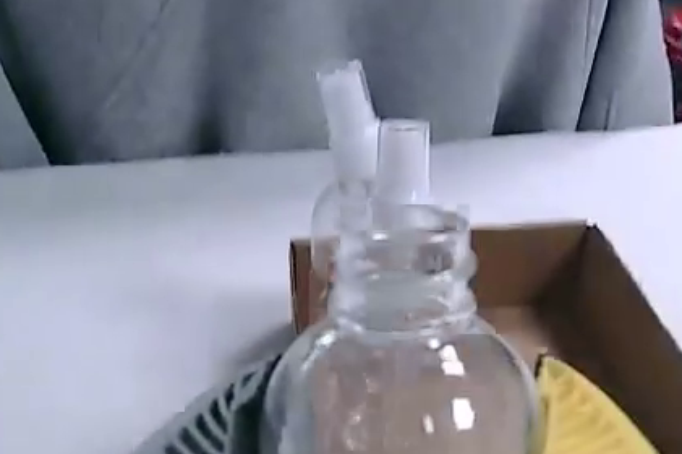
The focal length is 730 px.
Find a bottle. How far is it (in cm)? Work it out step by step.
Location: (400, 424)
Edges: (264, 412), (537, 412)
Apparent span = 537 − 264 = 273 px
Real span ≈ 4.0 cm
Depth = focal length × real span / apparent span = 730 × 4.0 / 273 = 10.7 cm
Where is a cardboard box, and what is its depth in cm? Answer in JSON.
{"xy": [554, 287], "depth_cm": 39.9}
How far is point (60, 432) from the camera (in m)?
0.315
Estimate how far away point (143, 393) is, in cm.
33.2
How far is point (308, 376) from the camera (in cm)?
10.7
